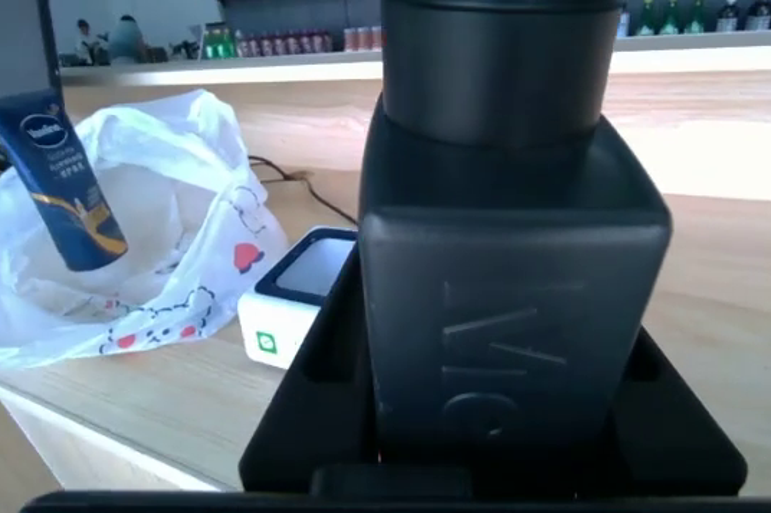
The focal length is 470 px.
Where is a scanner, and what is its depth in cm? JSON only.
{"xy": [301, 295], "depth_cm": 33.4}
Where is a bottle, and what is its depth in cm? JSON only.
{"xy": [66, 187], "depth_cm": 43.9}
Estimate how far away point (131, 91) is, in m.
0.751
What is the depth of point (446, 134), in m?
0.064
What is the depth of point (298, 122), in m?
0.743
